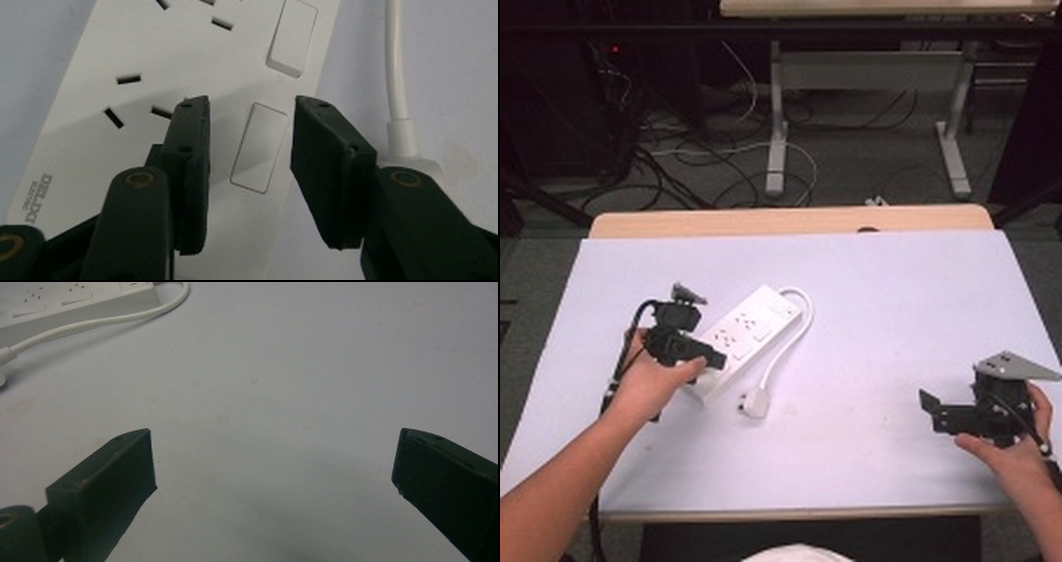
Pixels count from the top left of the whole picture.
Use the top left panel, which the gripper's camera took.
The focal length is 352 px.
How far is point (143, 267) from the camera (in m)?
0.051
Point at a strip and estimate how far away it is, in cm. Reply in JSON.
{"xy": [152, 33], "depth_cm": 12.0}
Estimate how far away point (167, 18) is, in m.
0.122
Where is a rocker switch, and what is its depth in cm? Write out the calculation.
Location: (258, 148)
Opposite edges: (247, 186), (272, 109)
Apparent span = √((272 − 247)² + (186 − 109)²) = 81 px
Real span ≈ 2.8 cm
Distance from the camera = focal length × real span / apparent span = 352 × 2.8 / 81 = 12.2 cm
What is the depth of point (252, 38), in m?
0.128
